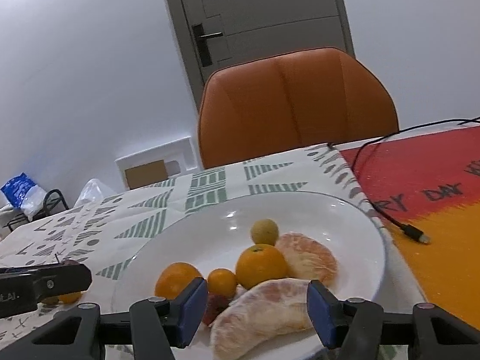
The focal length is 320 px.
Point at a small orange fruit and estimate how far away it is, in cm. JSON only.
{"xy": [221, 280], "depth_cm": 24.0}
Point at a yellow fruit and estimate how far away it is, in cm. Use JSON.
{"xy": [264, 232], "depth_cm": 29.1}
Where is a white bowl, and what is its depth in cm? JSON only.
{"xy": [211, 237], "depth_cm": 31.1}
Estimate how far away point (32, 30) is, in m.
1.357
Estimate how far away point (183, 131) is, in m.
1.715
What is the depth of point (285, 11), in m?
1.454
